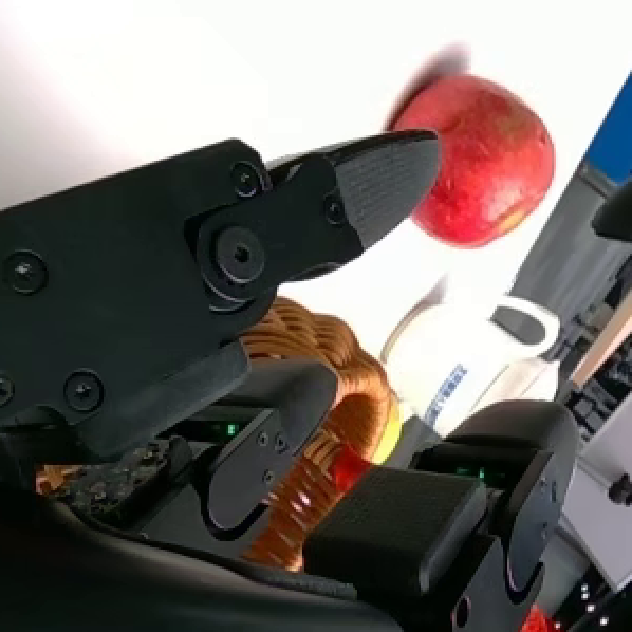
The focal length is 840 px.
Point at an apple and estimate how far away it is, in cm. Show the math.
Pixel: (495, 178)
Edges: (409, 101), (524, 217)
Size in the image = √((524 - 409)² + (217 - 101)²) = 163 px
True size ≈ 7.7 cm
Distance = focal length × true size / size in the image = 840 × 7.7 / 163 = 39.7 cm
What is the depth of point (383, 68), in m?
0.355
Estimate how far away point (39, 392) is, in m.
0.074
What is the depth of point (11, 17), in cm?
18.9
